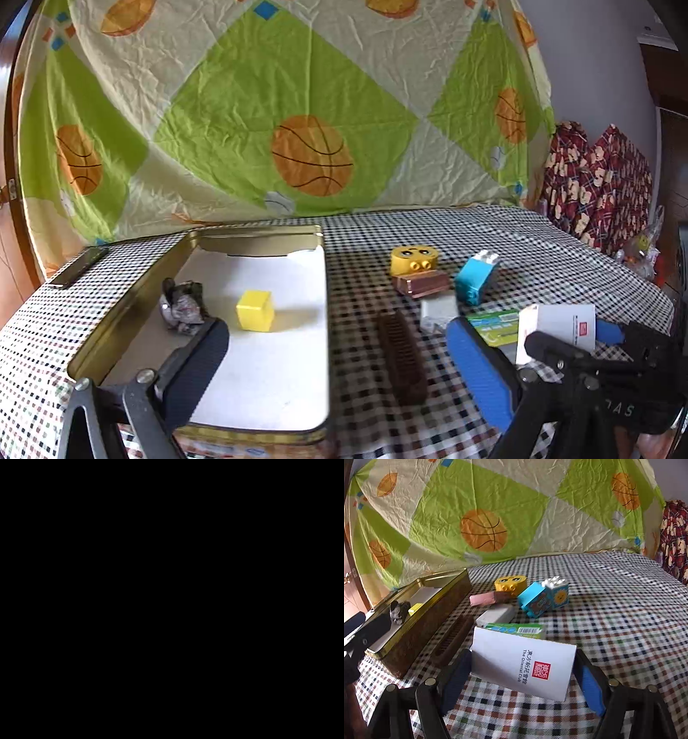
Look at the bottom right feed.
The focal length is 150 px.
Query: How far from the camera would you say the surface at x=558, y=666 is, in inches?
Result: 3.4 inches
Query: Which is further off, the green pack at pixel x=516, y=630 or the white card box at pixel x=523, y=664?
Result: The green pack
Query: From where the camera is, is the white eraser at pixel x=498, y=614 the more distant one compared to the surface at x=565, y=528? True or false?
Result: False
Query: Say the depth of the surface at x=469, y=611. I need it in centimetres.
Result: 27.6 centimetres
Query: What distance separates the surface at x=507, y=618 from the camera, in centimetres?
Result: 21.6 centimetres
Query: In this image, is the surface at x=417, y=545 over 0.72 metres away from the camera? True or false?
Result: False
